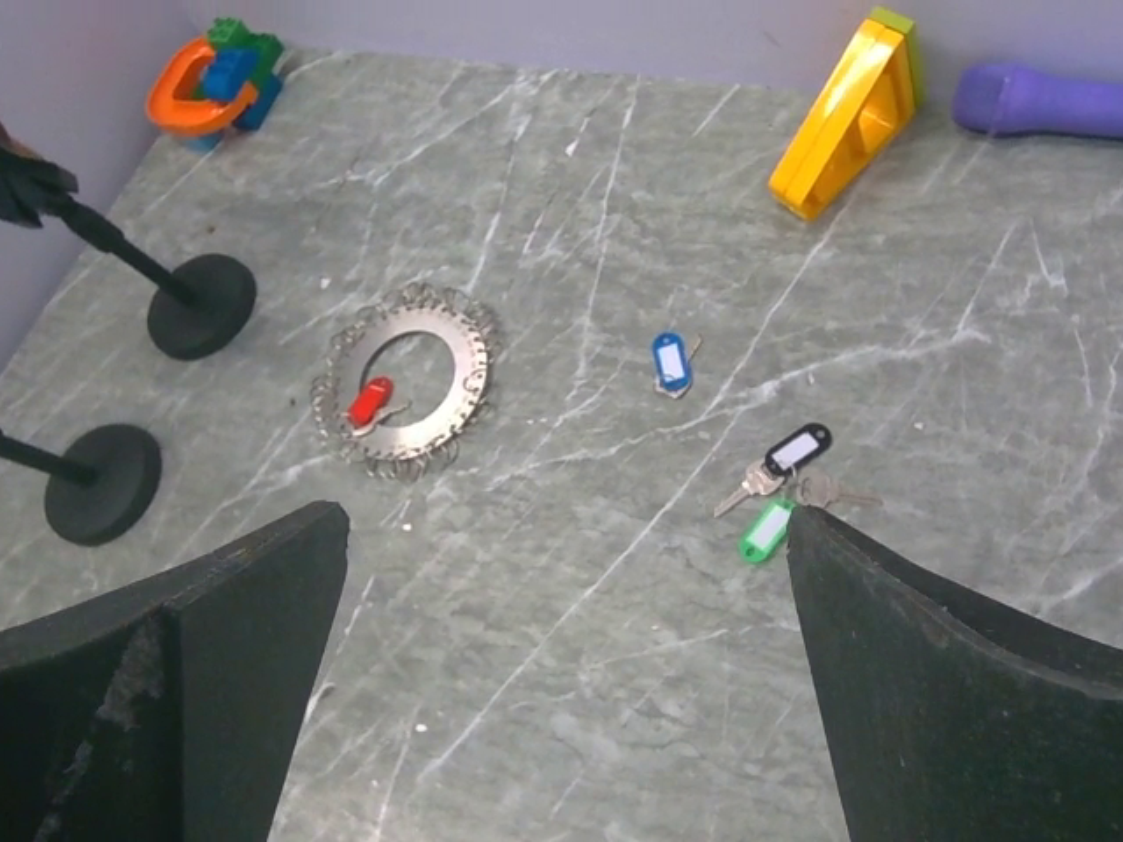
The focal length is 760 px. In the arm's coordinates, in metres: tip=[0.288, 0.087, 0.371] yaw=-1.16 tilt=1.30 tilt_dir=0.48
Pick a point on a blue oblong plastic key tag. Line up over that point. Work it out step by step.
Blue oblong plastic key tag: at (669, 351)
Where the gripper would land: (745, 681)
Error right in the image ≈ -0.037 m
Error up in the image ≈ 0.234 m
Image right, in the arm's axes = (cos(yaw), sin(yaw)) = (cos(-1.16), sin(-1.16)) = (0.399, -0.917)
Image up, in the arm's axes = (-sin(yaw), cos(yaw)) = (0.917, 0.399)
Move = error right × image right + error up × image up = -0.037 × (0.399, -0.917) + 0.234 × (0.917, 0.399) = (0.200, 0.127) m
Target = tip + move = (0.288, 0.087) + (0.200, 0.127) = (0.488, 0.214) m
Length of the move = √(0.200² + 0.127²) = 0.237 m
Lined up to begin with (within 0.02 m)? 0.237 ≥ 0.02, so no
